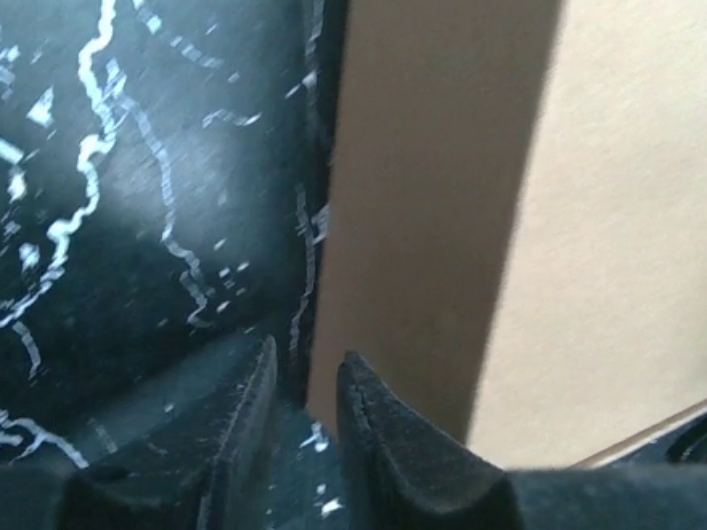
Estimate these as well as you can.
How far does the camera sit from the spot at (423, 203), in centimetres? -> The camera is 13.5 centimetres from the spot at (423, 203).
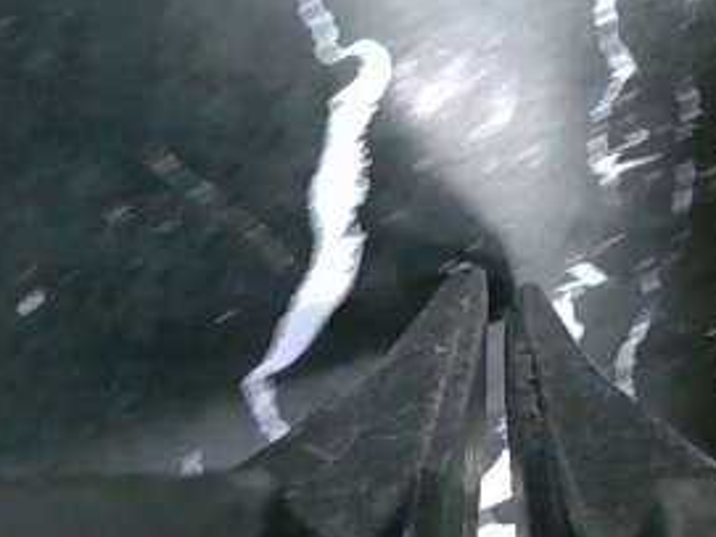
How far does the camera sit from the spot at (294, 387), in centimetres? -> The camera is 15.1 centimetres from the spot at (294, 387).
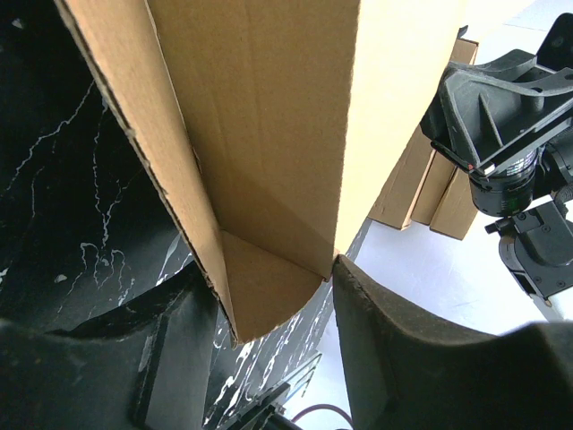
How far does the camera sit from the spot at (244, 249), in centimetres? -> The camera is 14.0 centimetres from the spot at (244, 249).
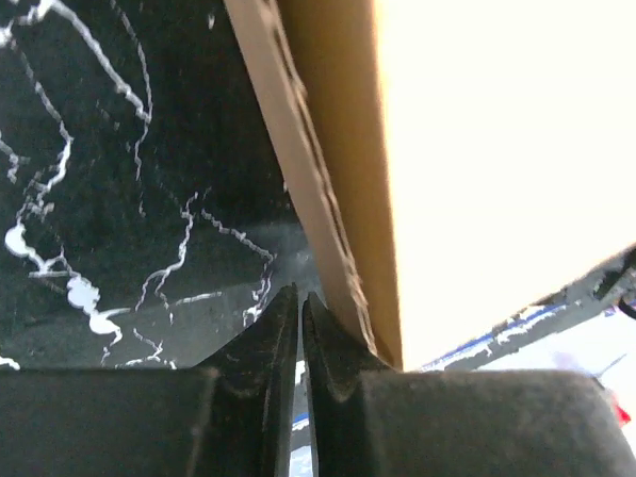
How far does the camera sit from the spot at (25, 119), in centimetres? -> The camera is 8.7 centimetres from the spot at (25, 119).
